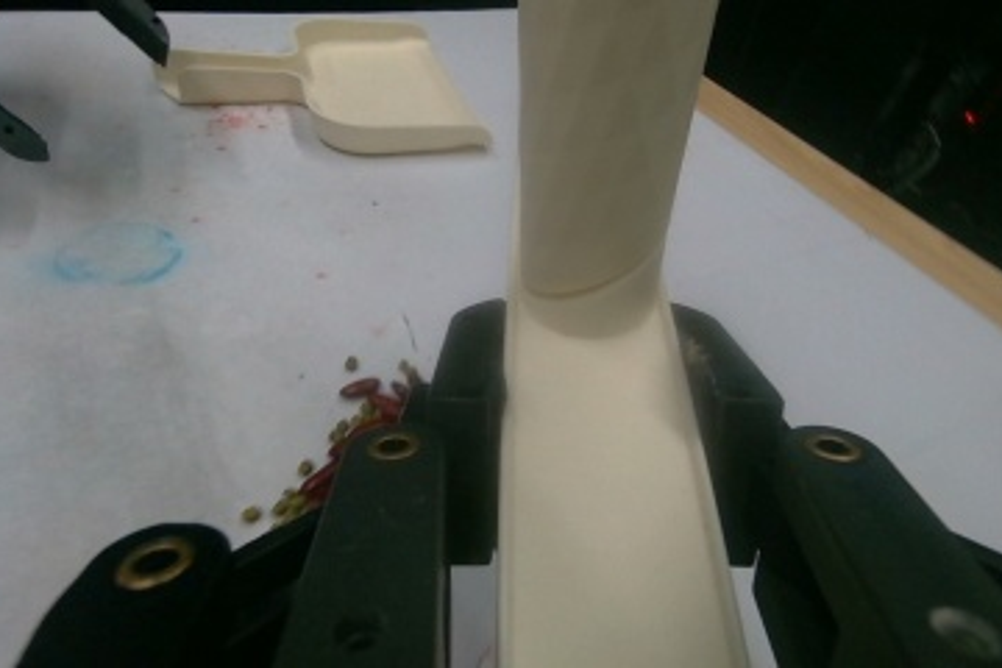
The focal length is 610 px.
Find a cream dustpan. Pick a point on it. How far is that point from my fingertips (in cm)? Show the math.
Where the fingertips would meet: pixel (578, 369), depth ≈ 11.2 cm
Cream dustpan: pixel (360, 70), depth ≈ 42.4 cm
Ahead = object depth - fingertip depth = 42.4 - 11.2 = 31.2 cm
Right of the fingertips ≈ -12.8 cm
Down from the fingertips ≈ -19.1 cm
Straight-line distance = √(ahead² + right² + down²) = √(31.2² + (-12.8)² + (-19.1)²) = 38.8 cm
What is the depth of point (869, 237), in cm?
36.5
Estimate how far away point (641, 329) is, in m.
0.096
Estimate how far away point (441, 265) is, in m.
0.285
